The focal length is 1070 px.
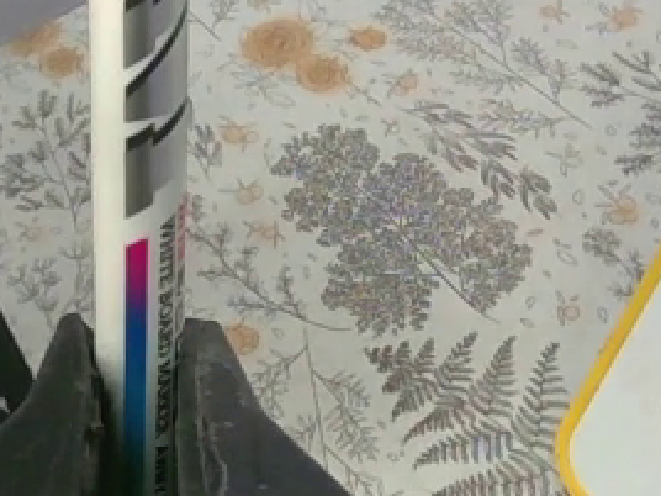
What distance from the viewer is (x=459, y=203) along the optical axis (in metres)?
0.578

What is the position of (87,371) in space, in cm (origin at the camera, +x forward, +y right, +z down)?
(11.6, -2.7, 1.4)

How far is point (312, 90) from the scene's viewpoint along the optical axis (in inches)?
25.08

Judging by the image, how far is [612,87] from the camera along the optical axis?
615 millimetres

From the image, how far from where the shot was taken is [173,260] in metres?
0.114

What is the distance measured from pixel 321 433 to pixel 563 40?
0.920 ft

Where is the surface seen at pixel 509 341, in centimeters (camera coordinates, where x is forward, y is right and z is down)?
(52.7, 8.1, 4.4)

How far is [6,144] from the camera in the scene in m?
0.633

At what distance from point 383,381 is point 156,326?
1.345 feet

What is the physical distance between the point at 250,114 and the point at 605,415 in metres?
0.281

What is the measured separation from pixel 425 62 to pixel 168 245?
21.40 inches

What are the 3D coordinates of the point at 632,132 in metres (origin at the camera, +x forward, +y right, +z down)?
(0.596, 0.156, -0.062)

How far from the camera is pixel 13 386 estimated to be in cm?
54.3

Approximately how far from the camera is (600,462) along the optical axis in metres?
0.448

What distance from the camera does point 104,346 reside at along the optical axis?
0.117 m

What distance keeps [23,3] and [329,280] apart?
34.2cm

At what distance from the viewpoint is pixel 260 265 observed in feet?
1.856
